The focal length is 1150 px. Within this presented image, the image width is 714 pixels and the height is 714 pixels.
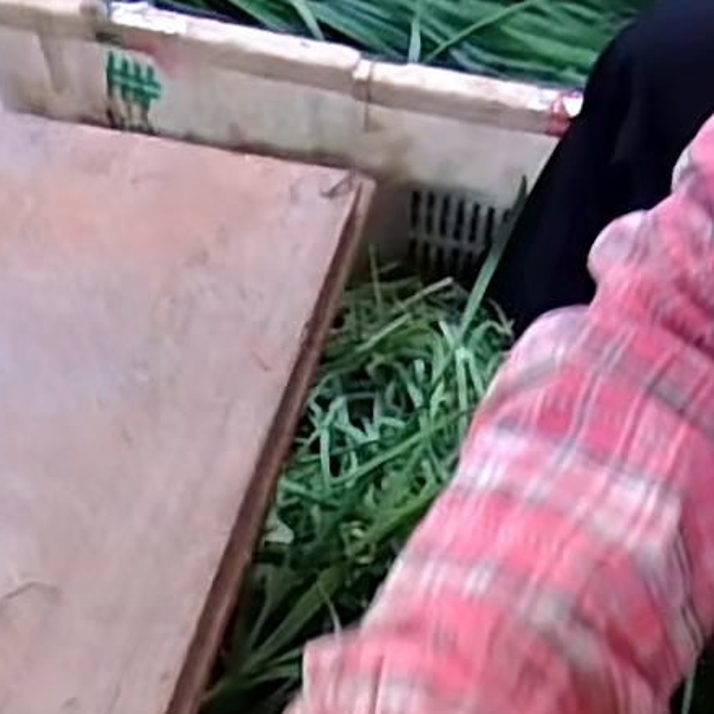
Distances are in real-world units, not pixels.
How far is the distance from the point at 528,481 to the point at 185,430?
217 mm

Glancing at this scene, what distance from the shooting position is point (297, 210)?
579mm

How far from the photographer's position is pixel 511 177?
75.8cm

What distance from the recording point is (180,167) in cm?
60.4

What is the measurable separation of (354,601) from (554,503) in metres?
0.333

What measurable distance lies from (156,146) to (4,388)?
0.173 m

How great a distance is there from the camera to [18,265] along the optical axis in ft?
1.814

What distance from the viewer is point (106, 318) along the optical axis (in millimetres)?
528

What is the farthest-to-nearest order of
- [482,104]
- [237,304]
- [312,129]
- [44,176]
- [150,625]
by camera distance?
1. [312,129]
2. [482,104]
3. [44,176]
4. [237,304]
5. [150,625]

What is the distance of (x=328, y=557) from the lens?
0.628 metres

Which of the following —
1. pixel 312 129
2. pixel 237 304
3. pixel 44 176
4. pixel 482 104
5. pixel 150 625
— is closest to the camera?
pixel 150 625

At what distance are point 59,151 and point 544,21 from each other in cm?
44.6

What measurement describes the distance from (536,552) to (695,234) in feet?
0.351

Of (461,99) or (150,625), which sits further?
(461,99)

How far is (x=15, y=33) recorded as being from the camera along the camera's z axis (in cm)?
76.7

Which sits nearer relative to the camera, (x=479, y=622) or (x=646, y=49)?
(x=479, y=622)

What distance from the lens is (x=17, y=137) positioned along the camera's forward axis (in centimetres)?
60.7

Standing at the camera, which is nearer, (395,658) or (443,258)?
(395,658)

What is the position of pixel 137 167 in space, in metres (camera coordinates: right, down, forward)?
(-0.114, -0.099, 0.597)

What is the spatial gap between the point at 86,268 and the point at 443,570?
0.311 m

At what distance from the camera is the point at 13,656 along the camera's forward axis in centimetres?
42.4

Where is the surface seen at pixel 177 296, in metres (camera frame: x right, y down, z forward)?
(-0.084, -0.029, 0.539)

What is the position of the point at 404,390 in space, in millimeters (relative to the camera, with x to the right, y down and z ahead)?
(31, 21, 733)
